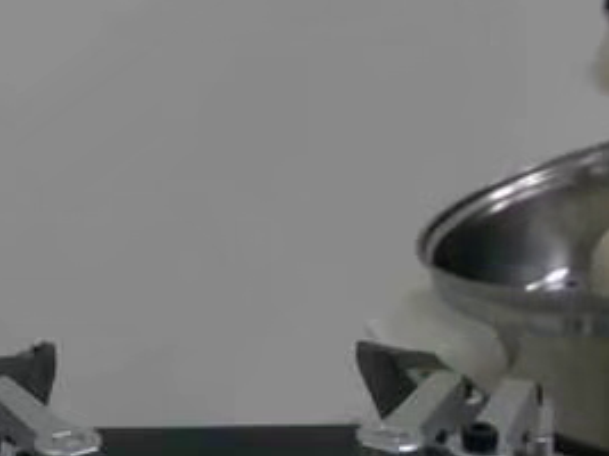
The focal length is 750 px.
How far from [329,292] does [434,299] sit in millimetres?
300

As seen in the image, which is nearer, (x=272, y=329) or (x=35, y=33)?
(x=35, y=33)

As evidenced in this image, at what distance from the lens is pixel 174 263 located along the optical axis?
676mm

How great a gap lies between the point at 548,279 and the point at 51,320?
0.416 metres

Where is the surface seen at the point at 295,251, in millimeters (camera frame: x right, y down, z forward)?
(-11, 21, 691)

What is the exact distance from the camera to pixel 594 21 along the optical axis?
2.264 feet

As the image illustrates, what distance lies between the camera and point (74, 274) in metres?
0.662

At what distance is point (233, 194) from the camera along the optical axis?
67.3cm

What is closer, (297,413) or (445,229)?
(445,229)

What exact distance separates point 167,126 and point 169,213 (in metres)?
0.078

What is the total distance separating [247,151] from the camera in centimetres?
66.8

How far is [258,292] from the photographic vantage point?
0.693m

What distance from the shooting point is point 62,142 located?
2.099 feet

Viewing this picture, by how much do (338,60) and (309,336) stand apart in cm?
25.1

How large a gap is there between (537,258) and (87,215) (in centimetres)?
36.9

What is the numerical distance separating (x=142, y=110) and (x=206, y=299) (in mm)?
181

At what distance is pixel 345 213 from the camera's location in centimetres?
69.1

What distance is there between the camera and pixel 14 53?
0.620 m

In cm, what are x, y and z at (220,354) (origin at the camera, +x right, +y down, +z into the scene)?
(-8.0, 11.6, 69.8)

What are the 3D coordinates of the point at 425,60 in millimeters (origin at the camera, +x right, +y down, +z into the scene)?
(102, -147, 676)

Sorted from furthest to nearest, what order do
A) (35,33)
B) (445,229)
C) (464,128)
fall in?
(464,128) → (35,33) → (445,229)

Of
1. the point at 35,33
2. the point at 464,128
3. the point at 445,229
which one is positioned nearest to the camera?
the point at 445,229
